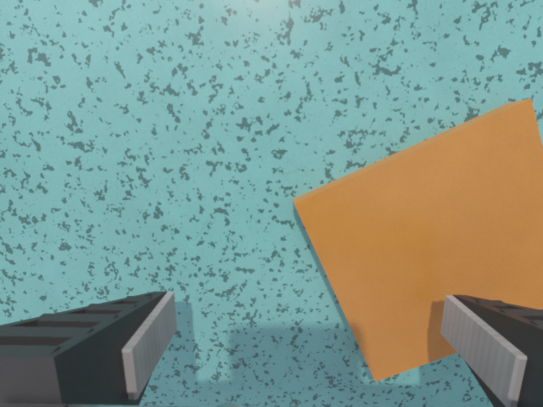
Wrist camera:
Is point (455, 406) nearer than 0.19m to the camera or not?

yes

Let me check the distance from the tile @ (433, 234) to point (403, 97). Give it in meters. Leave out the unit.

0.047

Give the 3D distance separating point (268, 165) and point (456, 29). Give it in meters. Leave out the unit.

0.072

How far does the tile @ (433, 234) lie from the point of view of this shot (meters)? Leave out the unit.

0.088

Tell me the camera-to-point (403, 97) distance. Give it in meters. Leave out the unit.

0.086

